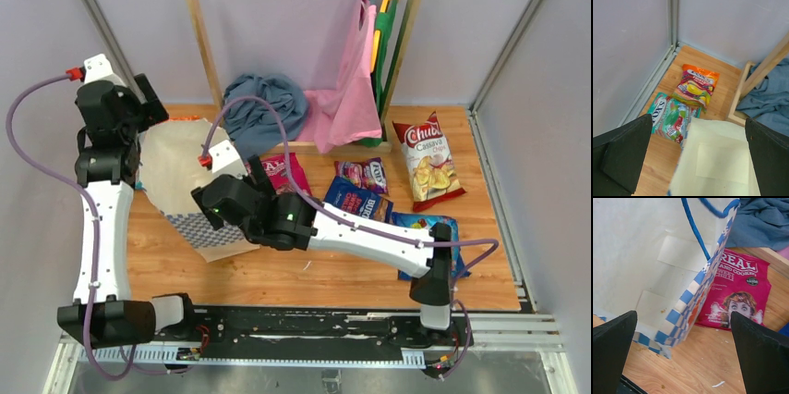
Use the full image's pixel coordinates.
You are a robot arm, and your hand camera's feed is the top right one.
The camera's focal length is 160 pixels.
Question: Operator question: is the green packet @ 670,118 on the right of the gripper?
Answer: Nope

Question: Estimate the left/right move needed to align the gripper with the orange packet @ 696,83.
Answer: 13 millimetres left

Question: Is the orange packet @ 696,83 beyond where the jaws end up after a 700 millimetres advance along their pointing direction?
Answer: Nope

